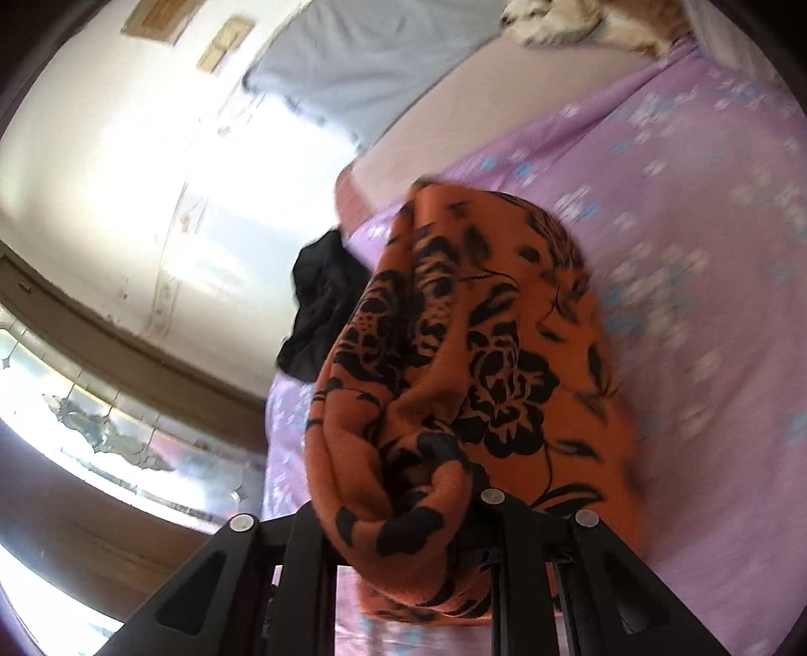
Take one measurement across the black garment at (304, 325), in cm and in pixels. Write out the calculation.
True size ≈ 27.6 cm
Edge pixels: (282, 370), (343, 247)
Size in pixels = sqrt((343 - 282)^2 + (370 - 247)^2) = 137 px
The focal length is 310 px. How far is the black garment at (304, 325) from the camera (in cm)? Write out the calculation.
Depth = focal length * true size / size in pixels = 310 * 27.6 / 137 = 62.5 cm
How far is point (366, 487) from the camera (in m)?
0.071
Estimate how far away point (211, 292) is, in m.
0.919
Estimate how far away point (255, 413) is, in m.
1.164
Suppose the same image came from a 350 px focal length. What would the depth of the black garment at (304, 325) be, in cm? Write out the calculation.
Depth = focal length * true size / size in pixels = 350 * 27.6 / 137 = 70.5 cm
